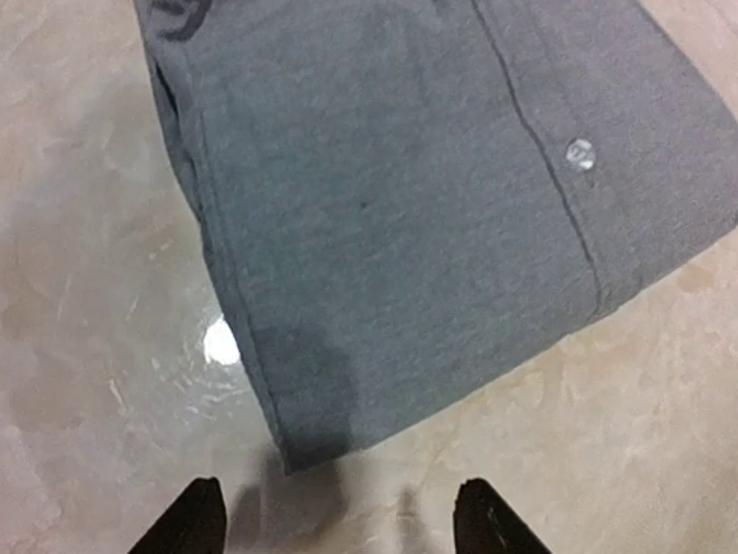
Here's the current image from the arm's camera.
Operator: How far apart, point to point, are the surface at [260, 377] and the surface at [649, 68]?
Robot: 8.6 in
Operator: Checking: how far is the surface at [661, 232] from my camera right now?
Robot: 7.2 in
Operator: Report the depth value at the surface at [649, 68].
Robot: 8.2 in
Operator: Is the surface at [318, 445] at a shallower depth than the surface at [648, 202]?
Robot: Yes
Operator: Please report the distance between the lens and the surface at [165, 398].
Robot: 6.4 in
